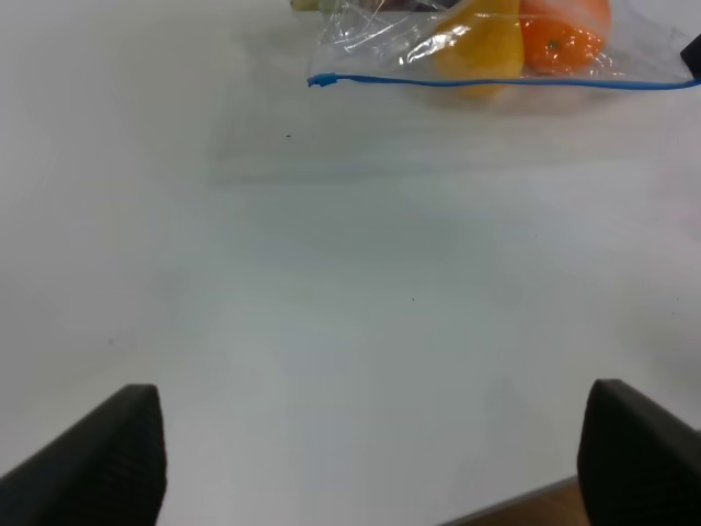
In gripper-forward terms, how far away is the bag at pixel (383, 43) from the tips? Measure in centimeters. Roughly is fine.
~42 centimeters

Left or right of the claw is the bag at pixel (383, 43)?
right

